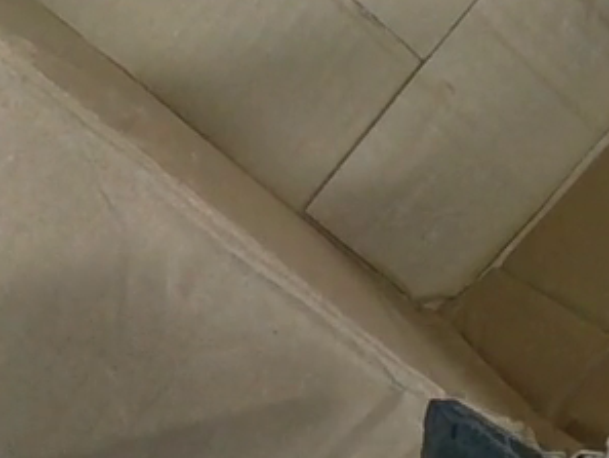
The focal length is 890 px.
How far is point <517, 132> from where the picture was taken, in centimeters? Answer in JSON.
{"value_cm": 30.3}
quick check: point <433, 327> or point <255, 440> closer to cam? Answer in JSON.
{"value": "point <255, 440>"}
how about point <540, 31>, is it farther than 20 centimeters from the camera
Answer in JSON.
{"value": true}
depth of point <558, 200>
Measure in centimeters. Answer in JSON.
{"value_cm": 30.5}
